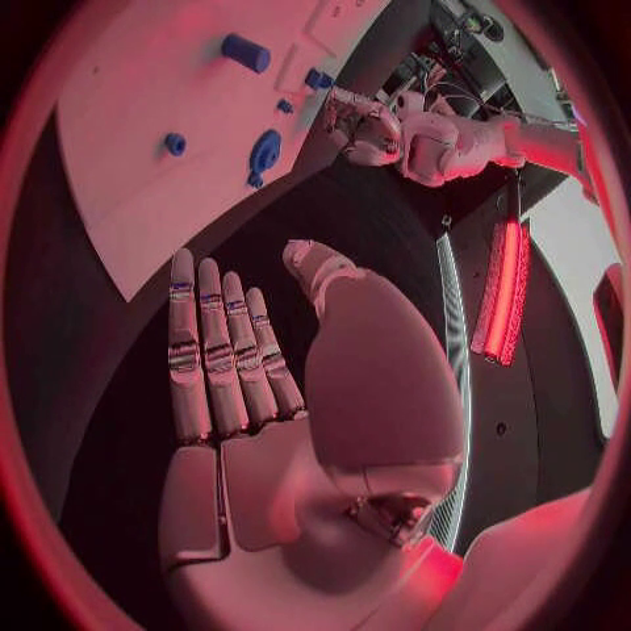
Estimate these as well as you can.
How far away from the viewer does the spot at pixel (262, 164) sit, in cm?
23.3 cm
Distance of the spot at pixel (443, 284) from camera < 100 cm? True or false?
false
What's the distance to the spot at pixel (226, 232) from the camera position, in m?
0.315 m
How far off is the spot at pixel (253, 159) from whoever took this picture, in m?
0.214 m
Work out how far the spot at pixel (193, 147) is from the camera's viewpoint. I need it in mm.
119 mm
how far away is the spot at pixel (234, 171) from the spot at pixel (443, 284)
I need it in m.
2.888 m
